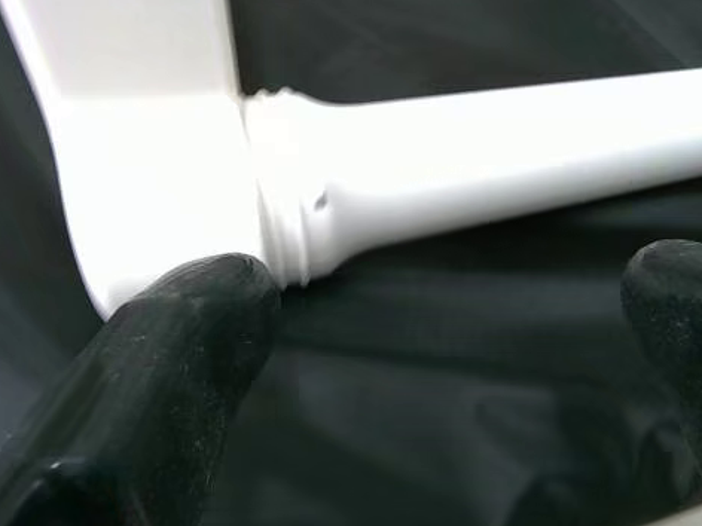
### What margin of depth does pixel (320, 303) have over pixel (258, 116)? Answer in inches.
Close to 1.0 inches.

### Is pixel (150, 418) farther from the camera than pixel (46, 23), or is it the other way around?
That would be pixel (46, 23).

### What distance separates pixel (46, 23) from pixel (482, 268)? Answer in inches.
Around 4.1 inches.

